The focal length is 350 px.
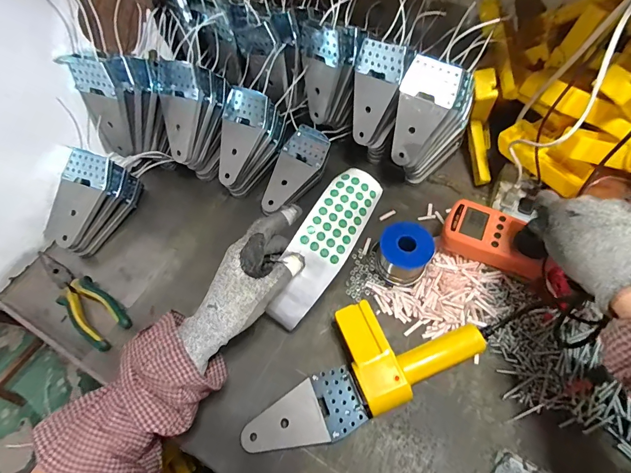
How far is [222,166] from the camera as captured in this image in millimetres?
523

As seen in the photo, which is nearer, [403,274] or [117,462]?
[117,462]

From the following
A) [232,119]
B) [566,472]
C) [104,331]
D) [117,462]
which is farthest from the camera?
[232,119]

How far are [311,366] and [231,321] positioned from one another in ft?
0.485

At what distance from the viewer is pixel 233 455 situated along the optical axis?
14.99 inches

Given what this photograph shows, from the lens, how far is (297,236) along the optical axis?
0.382m

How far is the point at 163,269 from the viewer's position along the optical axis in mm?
500

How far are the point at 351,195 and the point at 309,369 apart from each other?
21.6 cm

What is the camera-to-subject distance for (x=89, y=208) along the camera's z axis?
1.603ft

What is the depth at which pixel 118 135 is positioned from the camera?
1.636 ft

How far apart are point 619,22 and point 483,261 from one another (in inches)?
10.31

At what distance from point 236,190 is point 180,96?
0.489 ft

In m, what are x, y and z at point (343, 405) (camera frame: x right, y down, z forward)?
(0.030, 0.182, 0.379)

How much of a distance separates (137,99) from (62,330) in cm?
32.4

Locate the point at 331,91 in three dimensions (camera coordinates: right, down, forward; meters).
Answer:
(0.022, -0.207, 0.504)

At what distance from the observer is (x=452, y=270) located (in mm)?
462

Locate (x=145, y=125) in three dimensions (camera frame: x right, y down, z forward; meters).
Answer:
(-0.247, -0.161, 0.514)

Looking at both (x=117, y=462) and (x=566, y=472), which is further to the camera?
(x=566, y=472)

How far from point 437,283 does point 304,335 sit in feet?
0.606

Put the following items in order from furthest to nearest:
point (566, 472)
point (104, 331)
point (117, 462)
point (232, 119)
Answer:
point (232, 119) > point (104, 331) > point (566, 472) > point (117, 462)

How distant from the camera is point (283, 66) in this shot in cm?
49.0

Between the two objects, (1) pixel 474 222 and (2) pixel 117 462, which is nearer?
(2) pixel 117 462

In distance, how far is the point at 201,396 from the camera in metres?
0.353
